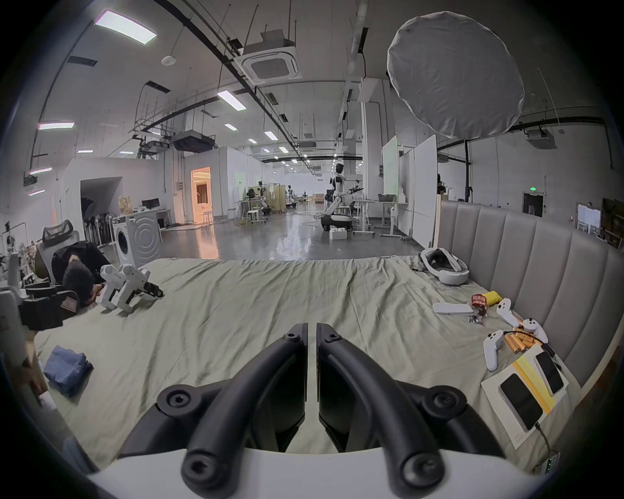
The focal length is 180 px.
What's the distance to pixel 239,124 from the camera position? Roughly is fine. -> Roughly 5.7 meters
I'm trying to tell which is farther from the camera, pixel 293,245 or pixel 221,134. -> Pixel 221,134
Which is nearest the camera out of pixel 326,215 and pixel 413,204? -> Pixel 413,204
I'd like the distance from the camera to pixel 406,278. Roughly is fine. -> Roughly 0.7 meters
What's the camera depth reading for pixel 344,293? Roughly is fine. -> Roughly 0.7 meters
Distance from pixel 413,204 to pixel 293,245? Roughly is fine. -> Roughly 2.4 meters
